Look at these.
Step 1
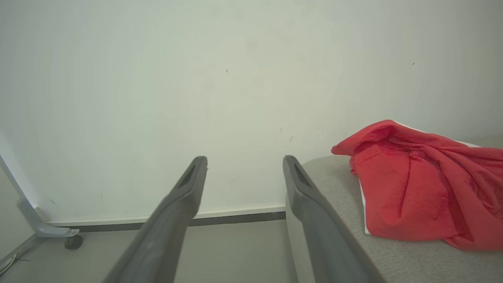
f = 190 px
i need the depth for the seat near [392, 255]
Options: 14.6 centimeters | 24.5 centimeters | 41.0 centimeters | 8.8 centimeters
24.5 centimeters
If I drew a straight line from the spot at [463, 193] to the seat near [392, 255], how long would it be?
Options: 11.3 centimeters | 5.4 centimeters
11.3 centimeters
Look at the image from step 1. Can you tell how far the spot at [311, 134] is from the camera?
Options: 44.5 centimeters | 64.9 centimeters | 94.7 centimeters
64.9 centimeters
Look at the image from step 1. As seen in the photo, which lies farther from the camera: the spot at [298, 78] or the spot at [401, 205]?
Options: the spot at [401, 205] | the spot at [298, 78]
the spot at [298, 78]
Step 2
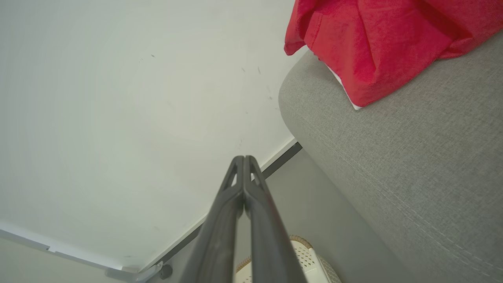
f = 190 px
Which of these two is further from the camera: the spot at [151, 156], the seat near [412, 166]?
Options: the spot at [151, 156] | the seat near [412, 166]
the spot at [151, 156]
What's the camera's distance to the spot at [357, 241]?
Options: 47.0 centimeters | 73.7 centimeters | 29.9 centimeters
47.0 centimeters
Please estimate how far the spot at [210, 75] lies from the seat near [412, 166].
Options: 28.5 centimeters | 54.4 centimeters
54.4 centimeters
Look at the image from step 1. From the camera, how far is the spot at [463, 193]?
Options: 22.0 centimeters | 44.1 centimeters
22.0 centimeters
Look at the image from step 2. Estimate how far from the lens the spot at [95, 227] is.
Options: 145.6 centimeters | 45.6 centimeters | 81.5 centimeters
81.5 centimeters
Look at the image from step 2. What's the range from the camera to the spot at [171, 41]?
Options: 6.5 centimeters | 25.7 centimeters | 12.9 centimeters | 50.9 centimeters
50.9 centimeters
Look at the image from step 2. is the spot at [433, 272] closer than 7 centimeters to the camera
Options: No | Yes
No
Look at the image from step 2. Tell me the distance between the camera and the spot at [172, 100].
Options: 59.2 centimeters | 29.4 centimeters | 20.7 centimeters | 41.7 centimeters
59.2 centimeters
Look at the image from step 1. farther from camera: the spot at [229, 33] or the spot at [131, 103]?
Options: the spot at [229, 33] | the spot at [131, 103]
the spot at [131, 103]
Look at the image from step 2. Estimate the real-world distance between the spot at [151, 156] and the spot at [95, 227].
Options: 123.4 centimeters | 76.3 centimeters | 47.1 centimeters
47.1 centimeters
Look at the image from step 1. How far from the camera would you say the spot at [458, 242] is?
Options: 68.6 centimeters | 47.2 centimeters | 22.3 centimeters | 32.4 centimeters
22.3 centimeters
